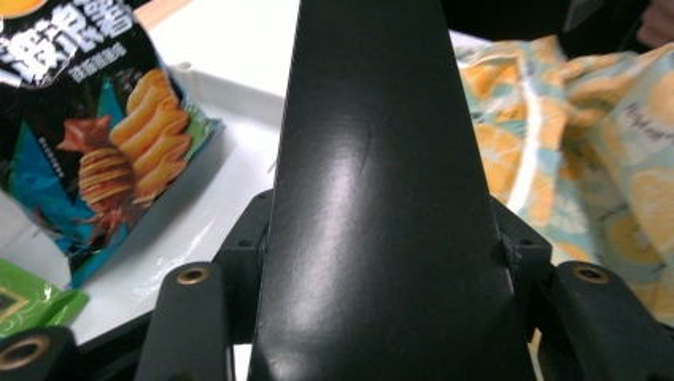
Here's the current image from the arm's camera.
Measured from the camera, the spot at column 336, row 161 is 8 centimeters away.
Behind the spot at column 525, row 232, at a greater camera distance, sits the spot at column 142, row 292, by 14 centimeters.
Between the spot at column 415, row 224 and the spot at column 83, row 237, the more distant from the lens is the spot at column 83, row 237.
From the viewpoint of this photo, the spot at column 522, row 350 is 6 centimeters away.
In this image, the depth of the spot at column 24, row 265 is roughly 22 centimeters.
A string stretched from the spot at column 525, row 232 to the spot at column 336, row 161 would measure 5 centimeters.
